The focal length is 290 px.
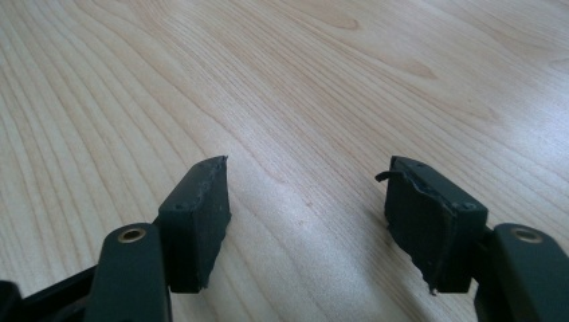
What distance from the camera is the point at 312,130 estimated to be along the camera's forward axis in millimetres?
127

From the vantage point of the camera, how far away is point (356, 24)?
0.540ft

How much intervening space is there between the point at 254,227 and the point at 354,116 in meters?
0.067

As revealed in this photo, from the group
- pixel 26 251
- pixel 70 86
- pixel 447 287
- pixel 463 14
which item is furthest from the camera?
pixel 463 14

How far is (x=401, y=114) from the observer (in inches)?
5.18

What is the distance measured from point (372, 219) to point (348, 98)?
59mm

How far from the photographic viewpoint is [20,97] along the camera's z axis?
0.451 ft

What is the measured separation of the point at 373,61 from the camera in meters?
0.149

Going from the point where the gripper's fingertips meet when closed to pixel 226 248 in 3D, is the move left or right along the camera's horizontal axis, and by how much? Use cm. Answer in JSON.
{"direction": "left", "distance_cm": 2.9}

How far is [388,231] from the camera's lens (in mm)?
104

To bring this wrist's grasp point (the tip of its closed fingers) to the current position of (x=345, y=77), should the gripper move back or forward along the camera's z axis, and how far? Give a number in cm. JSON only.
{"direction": "forward", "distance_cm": 3.1}

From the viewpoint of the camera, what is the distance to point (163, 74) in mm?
145

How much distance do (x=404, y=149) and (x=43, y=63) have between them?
182mm

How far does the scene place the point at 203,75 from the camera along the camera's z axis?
0.145 metres

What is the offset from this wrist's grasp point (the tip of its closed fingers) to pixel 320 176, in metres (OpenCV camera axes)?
(0.006, 0.000, 0.003)

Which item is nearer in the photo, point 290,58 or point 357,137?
point 357,137

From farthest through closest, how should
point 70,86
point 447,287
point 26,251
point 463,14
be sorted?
1. point 463,14
2. point 70,86
3. point 26,251
4. point 447,287

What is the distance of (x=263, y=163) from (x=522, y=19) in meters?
0.175

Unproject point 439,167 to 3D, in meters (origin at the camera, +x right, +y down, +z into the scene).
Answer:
(0.063, 0.003, 0.118)

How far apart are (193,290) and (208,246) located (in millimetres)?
11

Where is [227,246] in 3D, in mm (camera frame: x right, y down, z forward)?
(-20, 30, 102)

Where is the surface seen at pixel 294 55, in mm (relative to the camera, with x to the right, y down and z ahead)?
(6, -55, 152)

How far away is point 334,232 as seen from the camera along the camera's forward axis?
0.342ft

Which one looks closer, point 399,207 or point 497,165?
point 399,207

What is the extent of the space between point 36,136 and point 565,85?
246 millimetres

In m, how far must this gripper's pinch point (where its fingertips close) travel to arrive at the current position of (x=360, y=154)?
0.026
